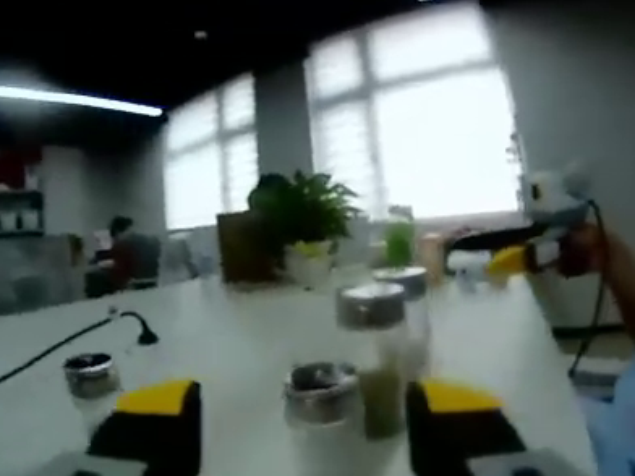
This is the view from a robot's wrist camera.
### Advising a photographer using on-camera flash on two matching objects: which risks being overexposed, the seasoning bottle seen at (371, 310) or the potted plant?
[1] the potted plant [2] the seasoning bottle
[2] the seasoning bottle

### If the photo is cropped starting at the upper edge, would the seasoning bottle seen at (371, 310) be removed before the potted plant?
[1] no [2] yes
[1] no

